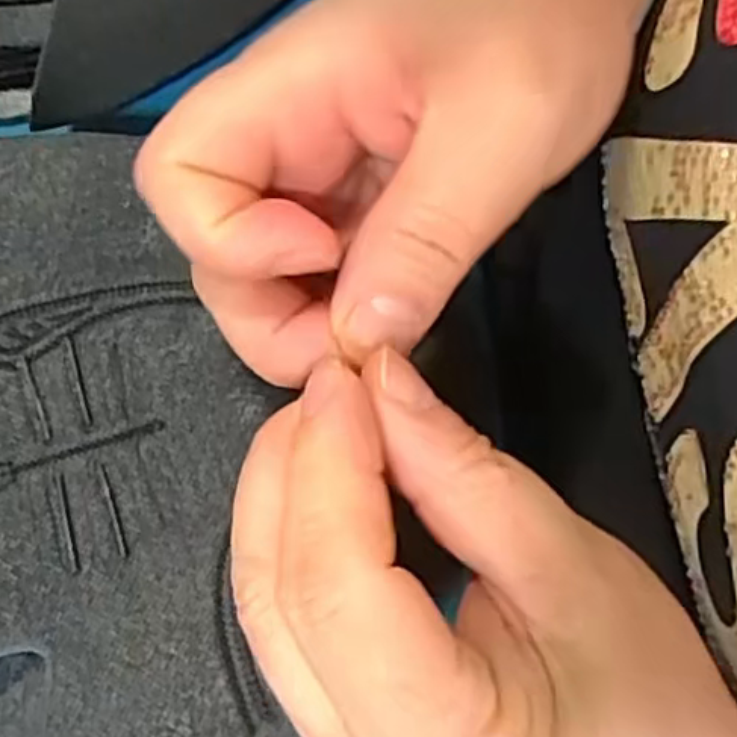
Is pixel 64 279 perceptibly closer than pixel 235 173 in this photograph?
No

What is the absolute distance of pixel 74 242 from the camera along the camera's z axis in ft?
0.819

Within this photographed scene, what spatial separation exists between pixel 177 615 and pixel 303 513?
0.085 m

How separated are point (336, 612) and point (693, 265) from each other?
11.4 centimetres

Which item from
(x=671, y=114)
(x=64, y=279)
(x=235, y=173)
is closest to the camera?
(x=235, y=173)

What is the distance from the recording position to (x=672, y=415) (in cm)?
22.4

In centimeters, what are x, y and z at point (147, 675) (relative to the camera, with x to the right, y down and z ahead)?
(-5.5, 7.6, 21.5)

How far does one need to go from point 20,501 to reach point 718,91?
18.6 cm

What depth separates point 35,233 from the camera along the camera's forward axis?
9.82 inches

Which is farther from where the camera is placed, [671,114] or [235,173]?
[671,114]

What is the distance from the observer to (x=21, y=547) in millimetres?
222

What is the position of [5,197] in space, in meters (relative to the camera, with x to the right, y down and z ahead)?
(-0.105, -0.049, 0.250)

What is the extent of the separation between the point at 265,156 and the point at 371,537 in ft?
0.256

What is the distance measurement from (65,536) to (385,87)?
0.439 ft

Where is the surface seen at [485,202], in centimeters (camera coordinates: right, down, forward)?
(2.1, -3.2, 18.5)

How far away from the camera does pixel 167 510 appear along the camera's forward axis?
23.0cm

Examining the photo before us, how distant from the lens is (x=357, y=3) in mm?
181

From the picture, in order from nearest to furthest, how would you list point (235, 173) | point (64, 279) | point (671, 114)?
point (235, 173) → point (671, 114) → point (64, 279)

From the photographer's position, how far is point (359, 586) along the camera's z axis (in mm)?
148

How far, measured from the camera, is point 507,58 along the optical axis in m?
0.180

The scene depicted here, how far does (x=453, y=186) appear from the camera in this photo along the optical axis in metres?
0.184
